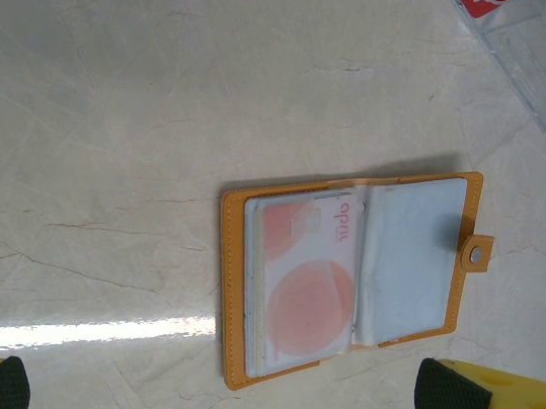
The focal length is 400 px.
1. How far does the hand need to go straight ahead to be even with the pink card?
Approximately 4.0 inches.
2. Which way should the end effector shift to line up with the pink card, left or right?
Right.
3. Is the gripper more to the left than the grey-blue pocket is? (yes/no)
Yes.
